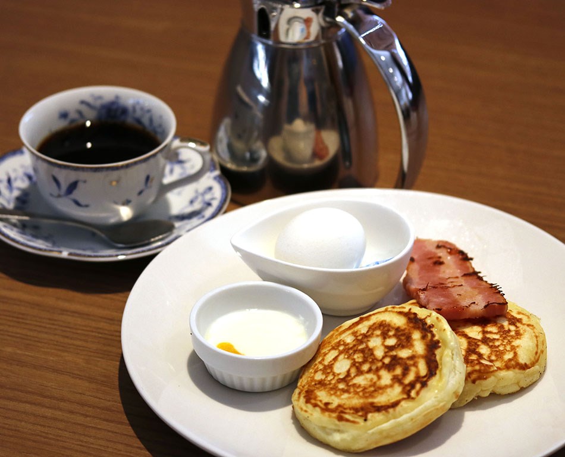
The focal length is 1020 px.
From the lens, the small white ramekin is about 21 inches away.
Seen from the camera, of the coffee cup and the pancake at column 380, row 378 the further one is the coffee cup.
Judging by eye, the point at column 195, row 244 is 26 inches from the camera.
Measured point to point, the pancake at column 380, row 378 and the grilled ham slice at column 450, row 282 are 4 inches apart.
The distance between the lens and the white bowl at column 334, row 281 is 23 inches.
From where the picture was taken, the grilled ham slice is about 24 inches away.
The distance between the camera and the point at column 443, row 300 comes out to 23 inches.
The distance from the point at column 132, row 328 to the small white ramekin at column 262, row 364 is 3 inches.
